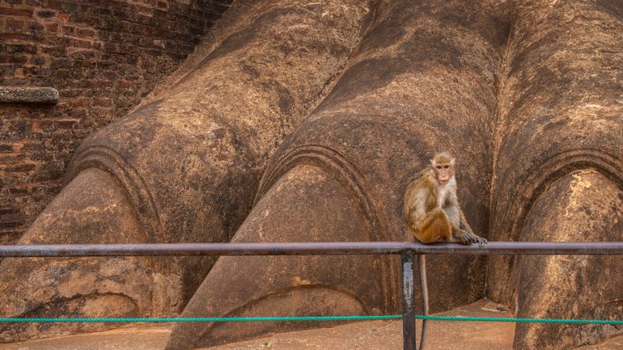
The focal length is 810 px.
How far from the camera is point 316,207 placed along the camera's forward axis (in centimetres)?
538

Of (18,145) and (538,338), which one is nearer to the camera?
(538,338)

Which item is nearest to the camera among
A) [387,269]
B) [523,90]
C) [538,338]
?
[538,338]

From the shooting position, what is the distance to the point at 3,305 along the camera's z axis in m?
5.40

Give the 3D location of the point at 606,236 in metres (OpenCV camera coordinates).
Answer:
(1.77, 0.37, 4.80)

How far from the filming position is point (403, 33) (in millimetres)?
7073

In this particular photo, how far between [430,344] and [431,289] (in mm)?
737

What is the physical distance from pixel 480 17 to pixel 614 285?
10.7ft

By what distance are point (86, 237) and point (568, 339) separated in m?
3.32

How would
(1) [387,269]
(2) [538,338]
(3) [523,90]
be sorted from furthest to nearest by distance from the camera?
(3) [523,90], (1) [387,269], (2) [538,338]

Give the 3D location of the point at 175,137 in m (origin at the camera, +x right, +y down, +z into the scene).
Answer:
(-1.03, -0.28, 6.21)

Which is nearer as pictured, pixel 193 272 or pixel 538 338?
pixel 538 338

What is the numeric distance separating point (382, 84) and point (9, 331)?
3.24 m

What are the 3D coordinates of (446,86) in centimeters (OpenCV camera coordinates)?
(107, -70, 639)

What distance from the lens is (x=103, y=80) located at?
723 centimetres

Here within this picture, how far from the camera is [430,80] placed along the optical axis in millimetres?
6388

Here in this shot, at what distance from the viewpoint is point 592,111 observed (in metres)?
5.34

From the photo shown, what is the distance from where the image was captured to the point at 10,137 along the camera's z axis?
21.7ft

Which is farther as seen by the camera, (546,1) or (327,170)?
(546,1)

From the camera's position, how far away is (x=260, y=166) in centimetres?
657

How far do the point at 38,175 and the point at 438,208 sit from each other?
13.6ft

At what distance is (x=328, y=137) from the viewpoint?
5639 mm

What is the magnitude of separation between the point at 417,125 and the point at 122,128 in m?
2.25
